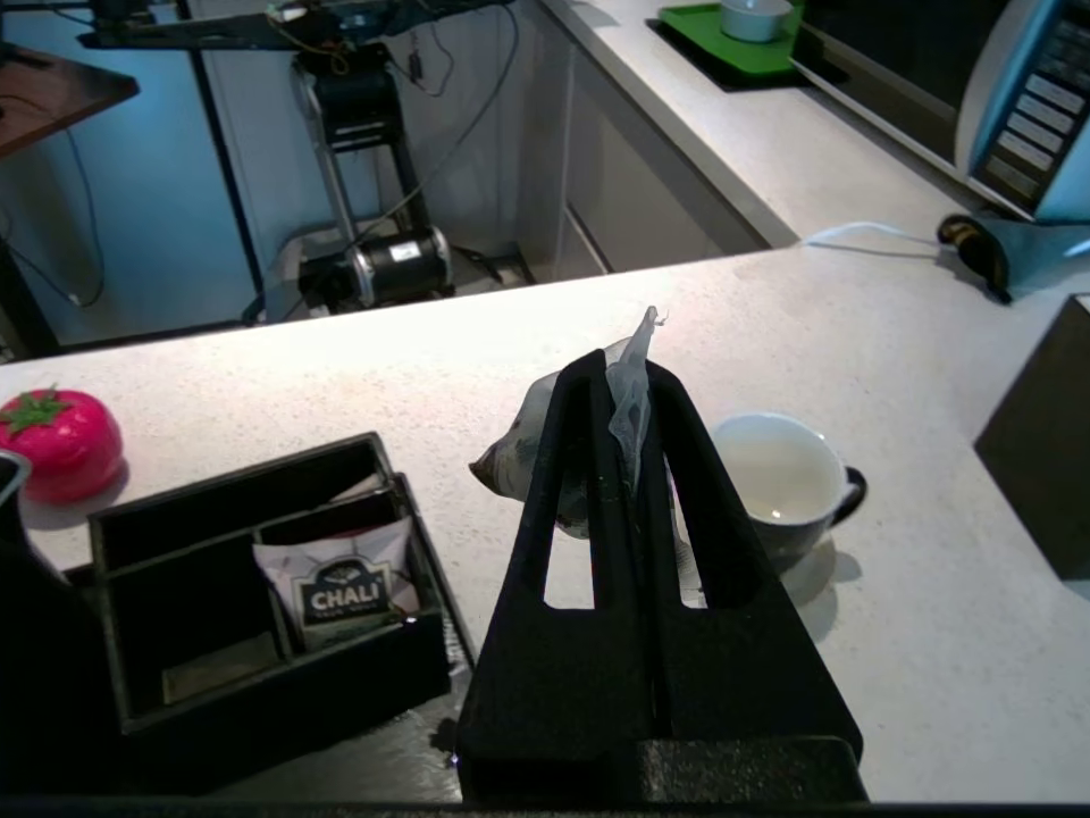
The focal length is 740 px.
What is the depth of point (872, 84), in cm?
91.3
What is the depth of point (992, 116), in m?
0.745
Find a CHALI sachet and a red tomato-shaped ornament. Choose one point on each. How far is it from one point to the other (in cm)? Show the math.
CHALI sachet: pixel (337, 585), depth ≈ 40.0 cm
Red tomato-shaped ornament: pixel (56, 441), depth ≈ 47.6 cm
Gap in the image plane ≈ 21.8 cm
Depth gap = 47.6 − 40.0 = 7.6 cm
Distance = √(gap in the image plane² + depth gap²) = √(21.8² + 7.6²) = 23.1 cm
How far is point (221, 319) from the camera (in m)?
1.842
